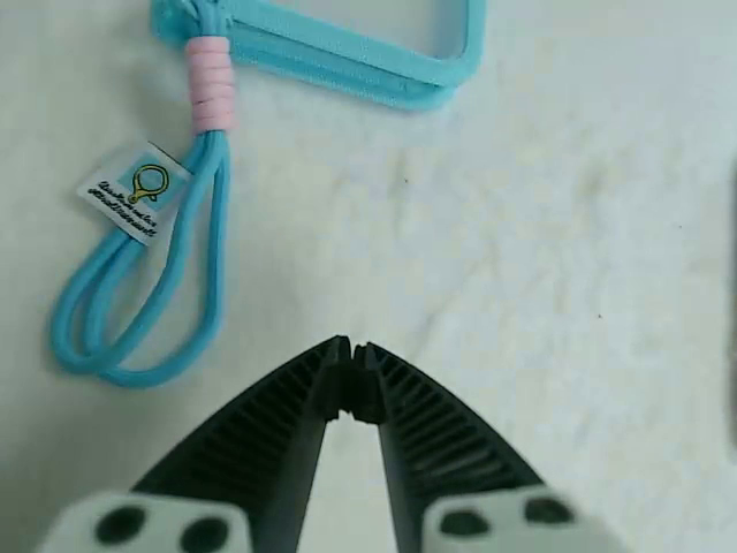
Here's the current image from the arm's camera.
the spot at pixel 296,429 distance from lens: 101mm.
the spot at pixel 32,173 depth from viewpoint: 174mm.
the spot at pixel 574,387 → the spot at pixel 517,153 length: 98mm.
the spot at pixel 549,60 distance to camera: 239mm.
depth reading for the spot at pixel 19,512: 149mm.
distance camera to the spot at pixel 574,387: 199mm.
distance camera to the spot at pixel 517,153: 221mm.
